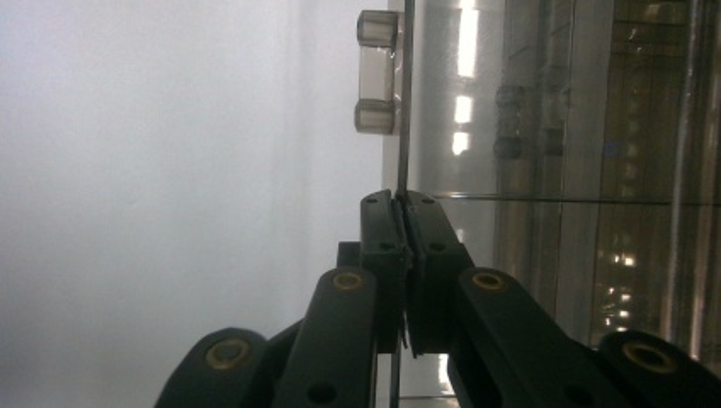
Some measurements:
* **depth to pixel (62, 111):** 18.3 cm
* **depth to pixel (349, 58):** 19.2 cm
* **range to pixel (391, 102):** 9.1 cm
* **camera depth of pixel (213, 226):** 19.2 cm
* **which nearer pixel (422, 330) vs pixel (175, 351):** pixel (422, 330)
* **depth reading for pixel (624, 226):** 21.3 cm
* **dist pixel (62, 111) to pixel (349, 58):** 14.7 cm
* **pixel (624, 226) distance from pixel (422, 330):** 19.4 cm
